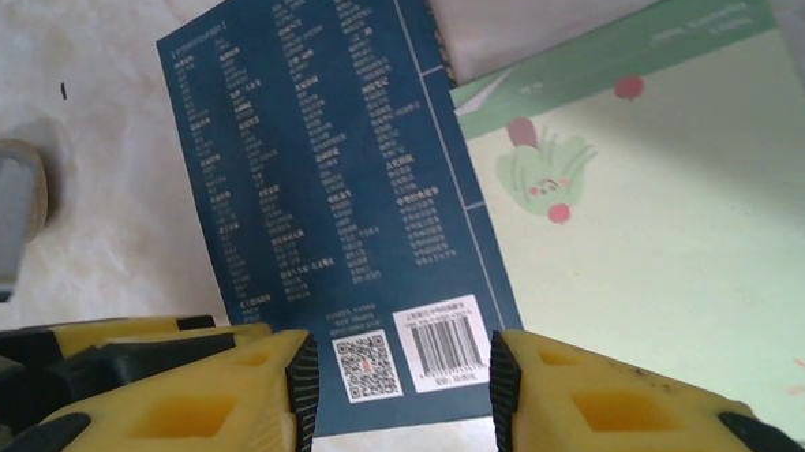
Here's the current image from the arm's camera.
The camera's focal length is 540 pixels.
Is the green notebook at (647, 205) on the gripper's right or left side? Use a full sentence. Answer: To reach the green notebook at (647, 205), the hand has to go right.
Is the gripper going to be short of the blue book at (326, 191) even after moving 6cm in the direction it points? Answer: Yes.
Which direction and how far sideways to align the fingertips with the blue book at (326, 191)? No need to be exact. Use a full sentence. Answer: The side offset from the fingertips to the blue book at (326, 191) works out to 3cm left.
